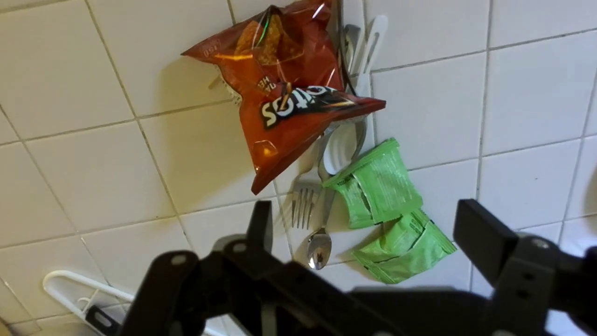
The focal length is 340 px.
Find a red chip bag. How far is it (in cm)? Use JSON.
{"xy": [272, 52], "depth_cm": 25.8}
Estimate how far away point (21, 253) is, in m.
0.390
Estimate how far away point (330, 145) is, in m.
0.336
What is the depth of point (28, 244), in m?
0.385
